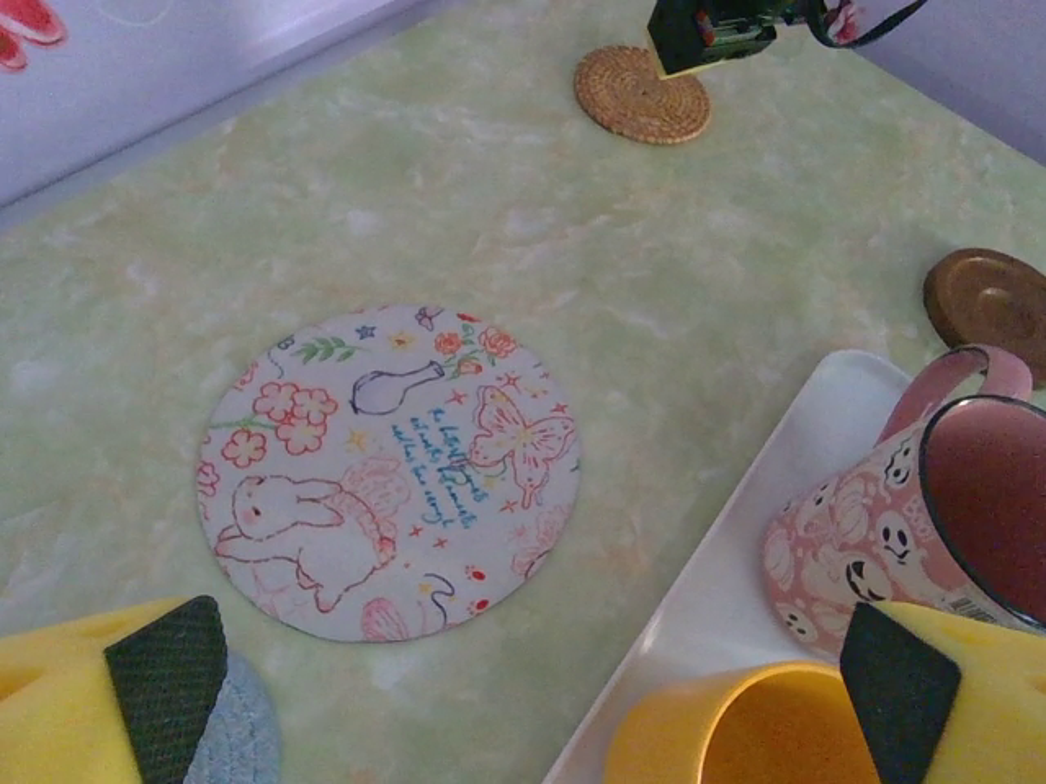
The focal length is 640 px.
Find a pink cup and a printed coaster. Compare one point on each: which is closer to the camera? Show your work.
Pink cup: at (867, 547), depth ≈ 23.8 cm
Printed coaster: at (389, 466), depth ≈ 31.1 cm
Compare the depths: 23.8 < 31.1
Answer: pink cup
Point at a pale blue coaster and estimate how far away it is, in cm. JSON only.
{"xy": [237, 735], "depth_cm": 24.6}
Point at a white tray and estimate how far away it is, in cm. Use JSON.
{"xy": [719, 572], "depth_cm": 31.0}
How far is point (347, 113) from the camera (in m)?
0.424
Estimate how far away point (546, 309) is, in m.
0.374
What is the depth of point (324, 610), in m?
0.274
